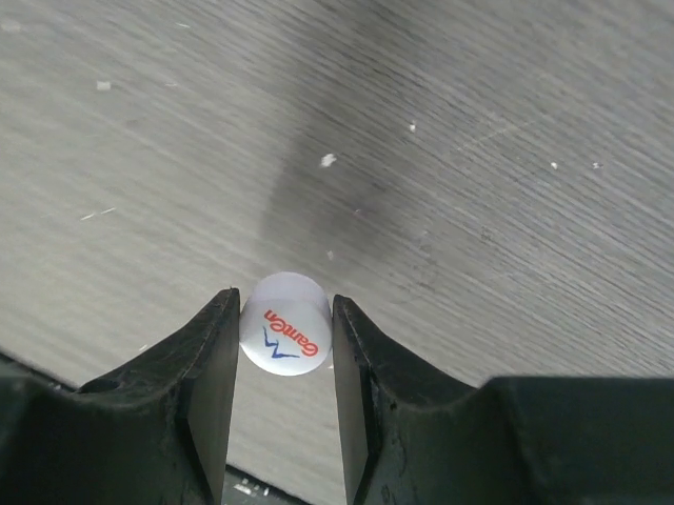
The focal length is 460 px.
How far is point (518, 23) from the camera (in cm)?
12.3
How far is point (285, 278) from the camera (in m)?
0.141
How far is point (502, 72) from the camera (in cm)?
13.0
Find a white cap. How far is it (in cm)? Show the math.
Location: (286, 312)
Edges: (285, 271), (285, 375)
Span in the image = 375 - 271 = 104 px
Actual span ≈ 3.3 cm
Distance = focal length * actual span / span in the image = 460 * 3.3 / 104 = 14.6 cm
